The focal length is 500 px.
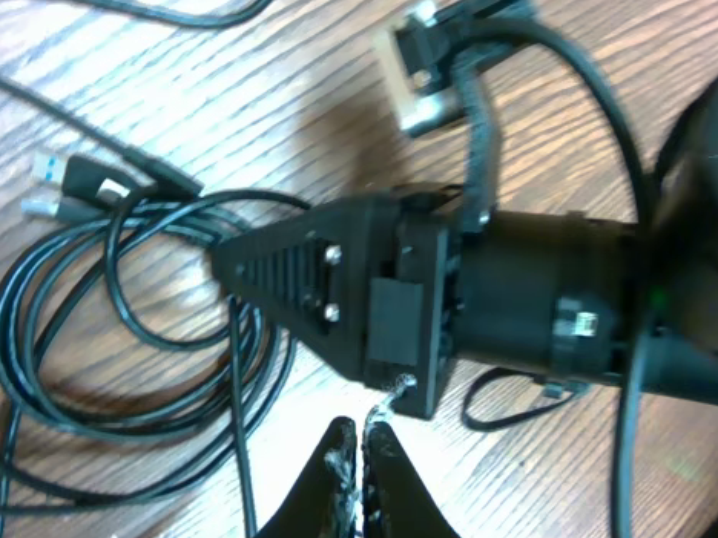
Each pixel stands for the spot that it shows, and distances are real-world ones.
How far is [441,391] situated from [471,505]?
172 millimetres

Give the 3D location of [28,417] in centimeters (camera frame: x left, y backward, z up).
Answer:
(13.5, -20.4, -6.1)

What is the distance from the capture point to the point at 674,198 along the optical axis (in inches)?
4.44

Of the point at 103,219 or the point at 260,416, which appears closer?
the point at 103,219

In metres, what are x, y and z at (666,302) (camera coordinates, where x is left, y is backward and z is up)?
(-0.080, -0.128, -0.009)

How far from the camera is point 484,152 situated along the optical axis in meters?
0.156

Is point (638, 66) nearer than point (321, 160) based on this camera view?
No

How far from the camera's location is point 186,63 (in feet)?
0.716

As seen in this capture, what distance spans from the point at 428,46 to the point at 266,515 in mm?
222

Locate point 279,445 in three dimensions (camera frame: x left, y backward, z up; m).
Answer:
(0.039, -0.245, -0.087)

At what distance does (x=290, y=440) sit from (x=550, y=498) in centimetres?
18.1

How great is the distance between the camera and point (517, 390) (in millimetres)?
300

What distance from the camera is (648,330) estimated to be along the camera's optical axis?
141 mm

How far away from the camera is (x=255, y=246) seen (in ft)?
0.630

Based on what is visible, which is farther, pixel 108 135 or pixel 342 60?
pixel 342 60

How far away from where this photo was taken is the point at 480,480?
29.3 centimetres

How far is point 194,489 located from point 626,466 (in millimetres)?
183

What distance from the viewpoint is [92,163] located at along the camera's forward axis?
0.675ft

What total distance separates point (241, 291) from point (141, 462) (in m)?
0.093

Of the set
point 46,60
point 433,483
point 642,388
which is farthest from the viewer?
point 433,483

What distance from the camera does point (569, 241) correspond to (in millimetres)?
156

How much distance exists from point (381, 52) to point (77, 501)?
21.4 centimetres

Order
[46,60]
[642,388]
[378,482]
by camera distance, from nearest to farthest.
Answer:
[378,482] < [642,388] < [46,60]
